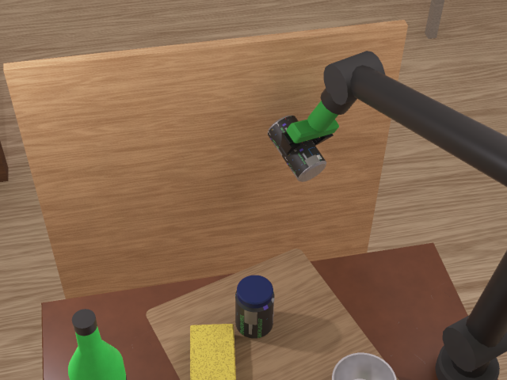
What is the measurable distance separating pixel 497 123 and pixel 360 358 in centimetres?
170.2

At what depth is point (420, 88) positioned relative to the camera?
9.432 feet

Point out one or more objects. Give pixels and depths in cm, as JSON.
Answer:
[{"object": "jar", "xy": [254, 306], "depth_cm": 126.6}]

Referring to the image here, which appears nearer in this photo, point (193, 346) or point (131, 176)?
point (193, 346)

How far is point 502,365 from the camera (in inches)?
81.23

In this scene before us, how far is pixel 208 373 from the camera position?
1.248 metres

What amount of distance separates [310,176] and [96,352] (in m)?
0.636

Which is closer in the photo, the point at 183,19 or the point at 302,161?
the point at 302,161

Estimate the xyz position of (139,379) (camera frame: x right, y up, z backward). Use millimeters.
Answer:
(-186, -310, -1277)

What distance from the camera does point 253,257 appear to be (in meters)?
1.906

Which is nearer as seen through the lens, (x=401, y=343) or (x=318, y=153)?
(x=401, y=343)

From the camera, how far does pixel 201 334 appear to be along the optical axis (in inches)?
51.15

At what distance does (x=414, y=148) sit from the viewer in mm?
2647

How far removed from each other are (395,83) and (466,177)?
1382 mm

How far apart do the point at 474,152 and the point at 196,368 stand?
55.4 cm

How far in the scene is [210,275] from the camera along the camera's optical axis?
192.3 cm

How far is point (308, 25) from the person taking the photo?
3148 mm

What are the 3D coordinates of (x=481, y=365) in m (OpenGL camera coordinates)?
(0.347, -0.268, -1.192)
